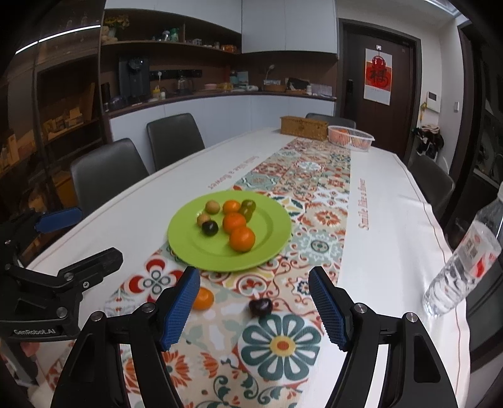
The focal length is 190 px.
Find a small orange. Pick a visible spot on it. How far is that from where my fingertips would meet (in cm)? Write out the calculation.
Where the fingertips would meet: at (256, 269), depth: about 12.9 cm
Small orange: at (241, 241), depth: about 28.4 cm
Ahead = object depth - fingertip depth = 28.4 - 12.9 = 15.5 cm
Right of the fingertips: about -2.0 cm
Down from the fingertips: about 0.1 cm
Straight-line distance = sqrt(ahead^2 + right^2 + down^2) = sqrt(15.5^2 + (-2.0)^2 + 0.1^2) = 15.6 cm
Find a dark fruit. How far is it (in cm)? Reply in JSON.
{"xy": [261, 308], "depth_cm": 20.7}
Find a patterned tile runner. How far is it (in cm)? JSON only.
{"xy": [229, 359], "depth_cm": 17.0}
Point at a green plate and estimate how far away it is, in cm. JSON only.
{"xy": [205, 252], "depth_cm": 29.0}
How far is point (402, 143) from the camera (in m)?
1.70
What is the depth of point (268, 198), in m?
0.40
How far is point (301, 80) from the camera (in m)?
1.70
